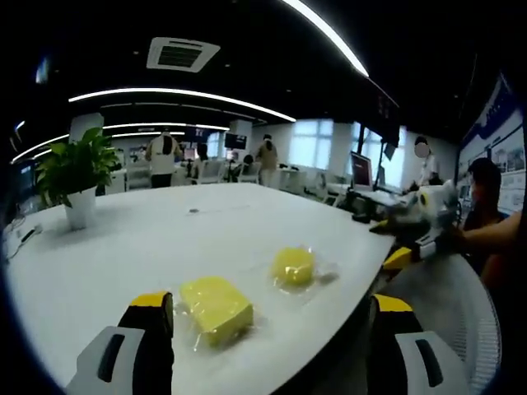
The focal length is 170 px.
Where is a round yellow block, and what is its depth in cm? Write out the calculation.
Location: (293, 265)
Edges: (272, 267), (313, 267)
Span in the image = 313 - 272 = 41 px
True span ≈ 7.3 cm
Depth = focal length × true span / span in the image = 170 × 7.3 / 41 = 30.3 cm
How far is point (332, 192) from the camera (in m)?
2.35
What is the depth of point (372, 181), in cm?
108.9
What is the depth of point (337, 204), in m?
2.24
